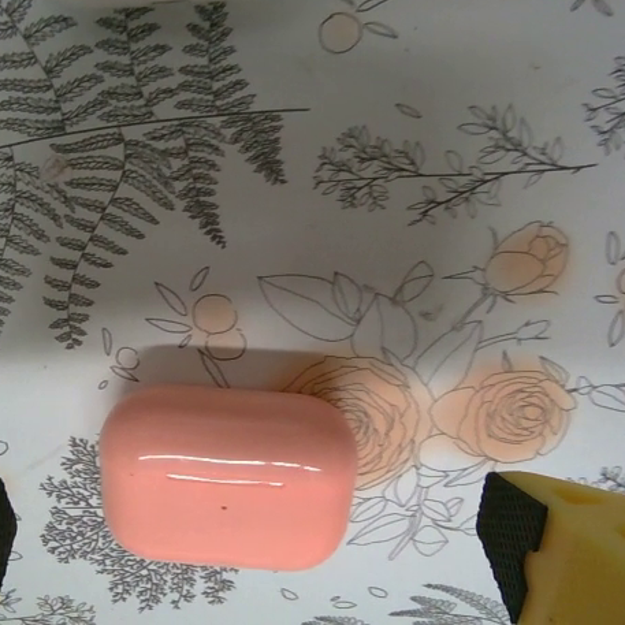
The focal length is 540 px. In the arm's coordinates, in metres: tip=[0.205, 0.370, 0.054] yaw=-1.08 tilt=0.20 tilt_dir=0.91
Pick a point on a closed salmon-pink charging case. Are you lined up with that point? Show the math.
Closed salmon-pink charging case: at (226, 477)
Going straight down, the gripper lands at: (254, 432)
Gap right in the image ≈ -0.006 m
Gap up in the image ≈ -0.009 m
Image right, in the arm's axes = (cos(yaw), sin(yaw)) = (cos(-1.08), sin(-1.08)) = (0.471, -0.882)
Image up, in the arm's axes = (-sin(yaw), cos(yaw)) = (0.882, 0.471)
Move = gap right × image right + gap up × image up = -0.006 × (0.471, -0.882) + (-0.009) × (0.882, 0.471) = (-0.011, 0.001) m
New position = tip + move = (0.205, 0.370) + (-0.011, 0.001) = (0.194, 0.371) m
Length of the move = √((-0.011)² + 0.001²) = 0.011 m
Lined up (within 0.02 m)? 0.011 < 0.02, so yes
